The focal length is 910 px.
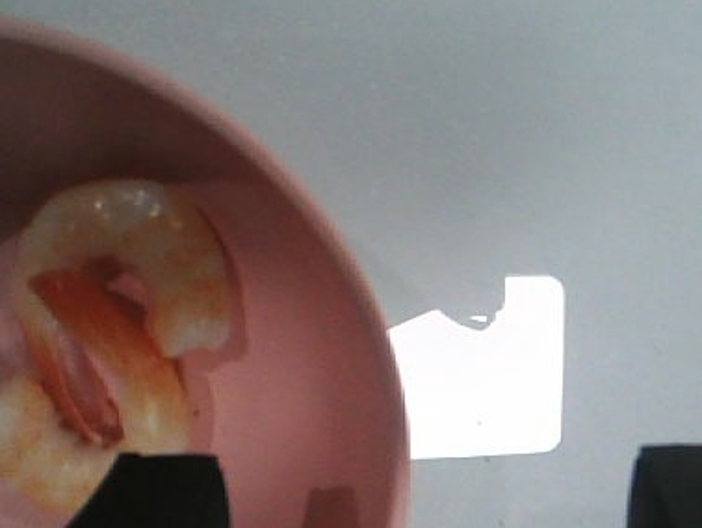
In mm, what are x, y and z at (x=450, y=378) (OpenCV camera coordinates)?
(23, 26, 208)

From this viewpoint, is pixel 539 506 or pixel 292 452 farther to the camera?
pixel 539 506

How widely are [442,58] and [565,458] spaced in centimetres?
9.6

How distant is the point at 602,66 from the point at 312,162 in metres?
0.07

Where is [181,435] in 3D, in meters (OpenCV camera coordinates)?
(-0.035, 0.036, 0.194)

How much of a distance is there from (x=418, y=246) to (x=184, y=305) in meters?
0.05

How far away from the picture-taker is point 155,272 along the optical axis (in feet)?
0.60

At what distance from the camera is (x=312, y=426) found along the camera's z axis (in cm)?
17.8

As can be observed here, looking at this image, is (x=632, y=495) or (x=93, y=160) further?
(x=93, y=160)

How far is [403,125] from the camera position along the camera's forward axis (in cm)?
19.5

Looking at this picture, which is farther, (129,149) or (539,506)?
(539,506)

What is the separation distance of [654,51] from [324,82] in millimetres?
72

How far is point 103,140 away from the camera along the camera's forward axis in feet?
0.56

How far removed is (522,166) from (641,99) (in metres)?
0.03

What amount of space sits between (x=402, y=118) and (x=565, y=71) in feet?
0.12

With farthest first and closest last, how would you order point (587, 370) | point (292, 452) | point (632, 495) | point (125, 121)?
point (587, 370) → point (292, 452) → point (125, 121) → point (632, 495)

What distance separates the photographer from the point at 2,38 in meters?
0.14

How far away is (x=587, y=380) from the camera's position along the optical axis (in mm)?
209

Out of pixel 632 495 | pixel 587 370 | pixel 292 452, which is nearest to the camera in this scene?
pixel 632 495

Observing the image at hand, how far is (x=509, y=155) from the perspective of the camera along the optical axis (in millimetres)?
199

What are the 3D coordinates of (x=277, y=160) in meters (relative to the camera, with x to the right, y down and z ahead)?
(-0.015, -0.022, 0.194)

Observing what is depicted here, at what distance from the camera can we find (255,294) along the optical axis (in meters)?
0.19

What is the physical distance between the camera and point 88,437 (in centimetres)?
19.3
